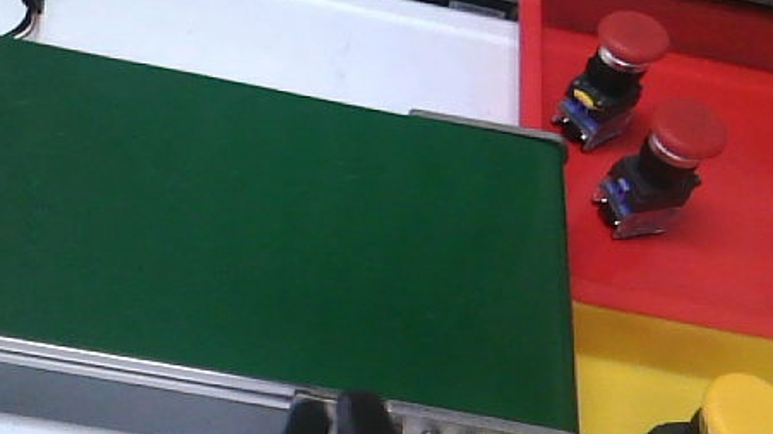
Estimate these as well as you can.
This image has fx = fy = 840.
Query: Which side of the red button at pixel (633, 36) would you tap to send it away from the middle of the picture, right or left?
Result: Left.
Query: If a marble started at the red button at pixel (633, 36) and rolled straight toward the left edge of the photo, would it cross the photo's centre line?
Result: Yes.
